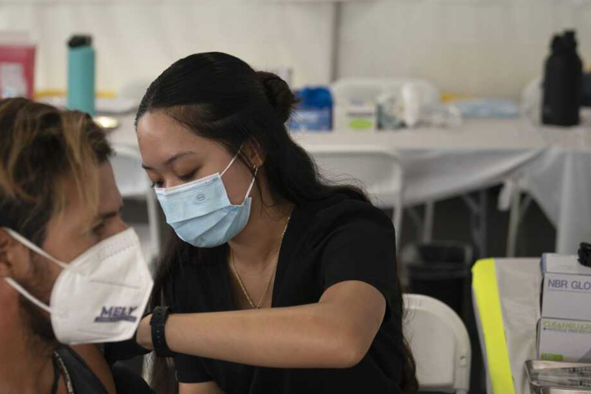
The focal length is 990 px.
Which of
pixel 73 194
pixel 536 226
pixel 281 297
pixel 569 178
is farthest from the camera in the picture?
pixel 536 226

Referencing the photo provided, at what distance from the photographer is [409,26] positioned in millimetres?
4845

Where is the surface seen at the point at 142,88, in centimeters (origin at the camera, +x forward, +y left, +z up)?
(390, 60, 43)

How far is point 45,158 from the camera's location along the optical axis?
1.05 metres

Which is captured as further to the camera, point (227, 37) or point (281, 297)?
point (227, 37)

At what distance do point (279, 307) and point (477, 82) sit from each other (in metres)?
3.68

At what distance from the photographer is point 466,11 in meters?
4.81

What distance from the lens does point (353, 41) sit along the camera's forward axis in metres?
4.92

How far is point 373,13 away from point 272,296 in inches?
140

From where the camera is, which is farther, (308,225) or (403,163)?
(403,163)

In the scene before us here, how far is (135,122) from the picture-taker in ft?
4.95

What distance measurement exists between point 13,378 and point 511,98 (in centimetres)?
407

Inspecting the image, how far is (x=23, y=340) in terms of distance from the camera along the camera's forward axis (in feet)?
3.66

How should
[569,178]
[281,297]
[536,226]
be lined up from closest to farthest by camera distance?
1. [281,297]
2. [569,178]
3. [536,226]

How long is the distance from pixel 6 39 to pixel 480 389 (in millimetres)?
2004

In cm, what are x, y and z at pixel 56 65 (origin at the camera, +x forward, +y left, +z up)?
(513, 124, 68)

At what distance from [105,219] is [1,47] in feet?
8.07

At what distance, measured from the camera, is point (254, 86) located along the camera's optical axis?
1.51 metres

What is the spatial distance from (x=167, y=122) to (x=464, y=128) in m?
2.06

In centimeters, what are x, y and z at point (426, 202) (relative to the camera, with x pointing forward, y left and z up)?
(388, -51, -2)

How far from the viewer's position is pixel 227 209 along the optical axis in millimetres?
1495

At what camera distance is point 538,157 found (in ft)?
10.1

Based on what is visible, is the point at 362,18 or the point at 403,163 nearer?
the point at 403,163
